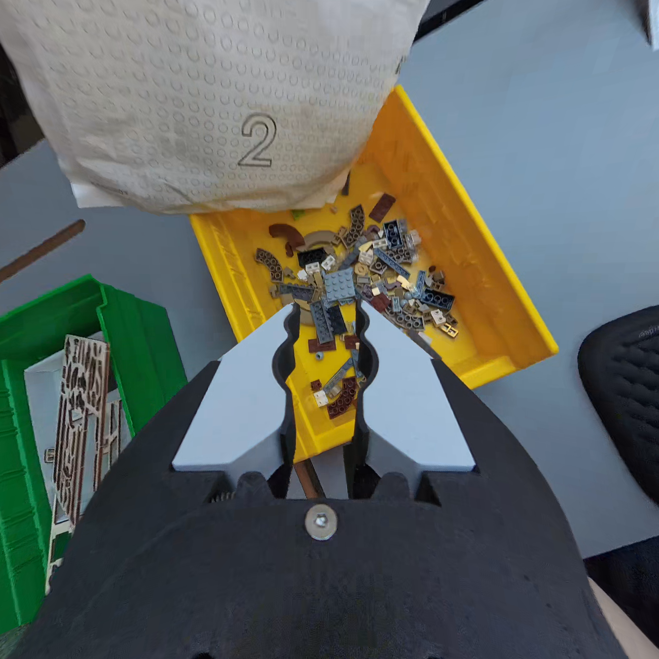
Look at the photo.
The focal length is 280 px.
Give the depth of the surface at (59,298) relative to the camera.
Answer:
273mm
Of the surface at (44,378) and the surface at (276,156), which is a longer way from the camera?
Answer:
the surface at (44,378)
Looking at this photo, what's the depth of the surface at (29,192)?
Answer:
423mm
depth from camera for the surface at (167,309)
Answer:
358mm
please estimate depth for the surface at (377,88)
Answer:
218mm
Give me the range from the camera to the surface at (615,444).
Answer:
263mm
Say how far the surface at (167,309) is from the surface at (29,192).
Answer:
317mm
